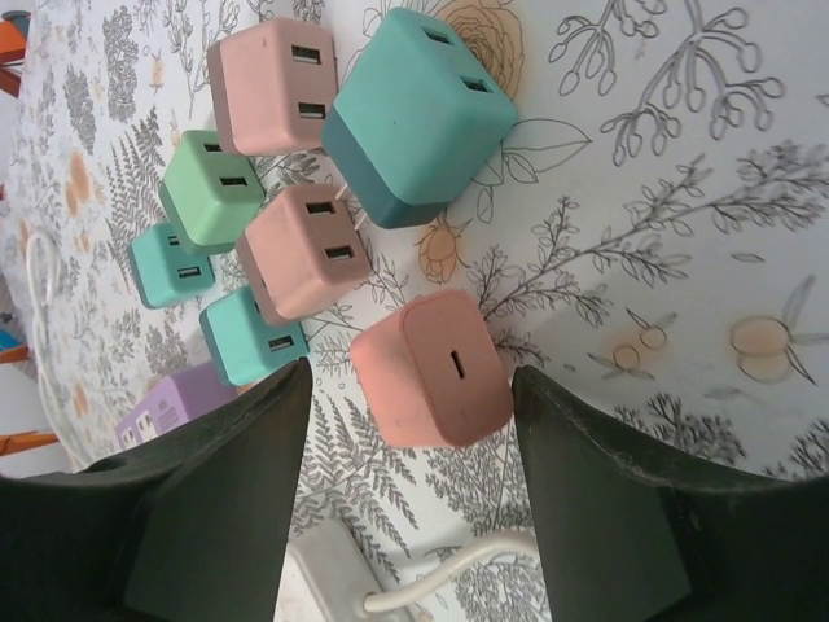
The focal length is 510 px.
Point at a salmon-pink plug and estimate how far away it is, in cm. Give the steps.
Location: (434, 367)
Opposite edges: (401, 307), (463, 446)
Size in pixels = sqrt((463 - 401)^2 + (446 - 307)^2) = 152 px
True size ≈ 3.9 cm
Depth = focal length * true size / size in pixels = 510 * 3.9 / 152 = 13.1 cm
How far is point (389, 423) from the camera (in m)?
0.147
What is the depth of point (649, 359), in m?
0.129
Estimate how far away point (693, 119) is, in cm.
11.1
